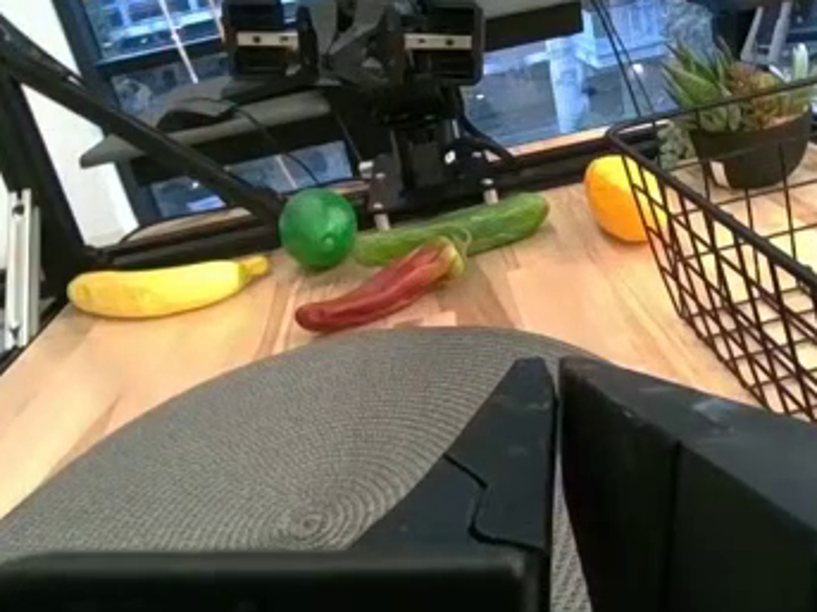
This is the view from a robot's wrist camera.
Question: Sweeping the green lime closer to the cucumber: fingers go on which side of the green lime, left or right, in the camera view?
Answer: Left.

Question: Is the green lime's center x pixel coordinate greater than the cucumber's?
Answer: No.

